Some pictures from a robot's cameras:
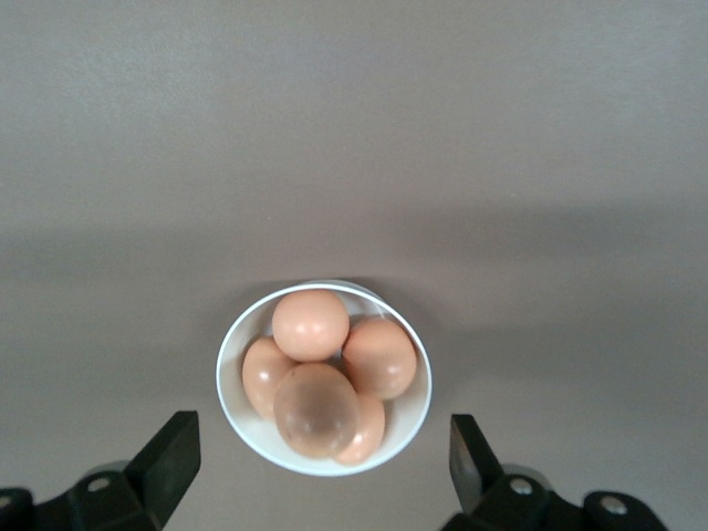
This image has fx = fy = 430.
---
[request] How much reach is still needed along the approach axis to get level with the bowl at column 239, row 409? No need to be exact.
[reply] 9 centimetres
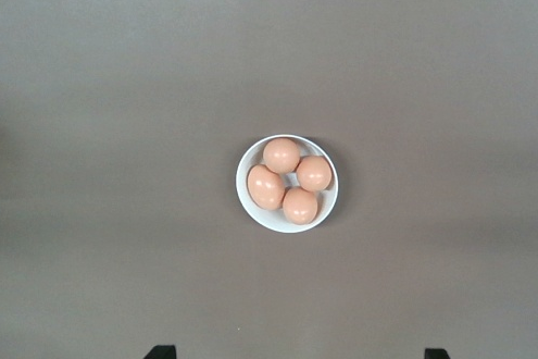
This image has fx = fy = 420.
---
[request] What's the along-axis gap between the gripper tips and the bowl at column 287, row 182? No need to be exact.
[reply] 36 centimetres
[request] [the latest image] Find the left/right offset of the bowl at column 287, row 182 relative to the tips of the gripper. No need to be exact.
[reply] left 4 centimetres
